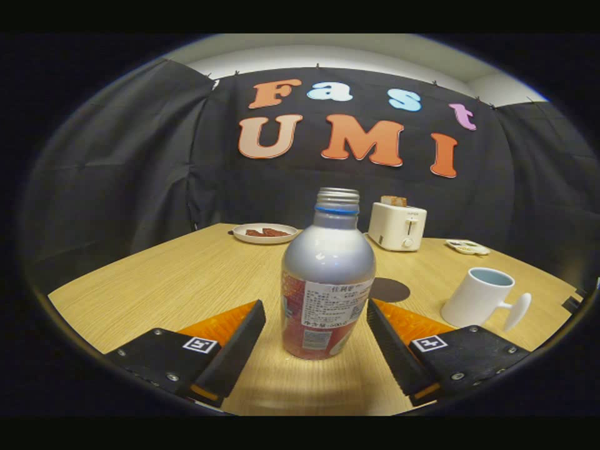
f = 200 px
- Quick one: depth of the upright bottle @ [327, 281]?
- 13.1 centimetres.
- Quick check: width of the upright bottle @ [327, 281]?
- 6.7 centimetres.
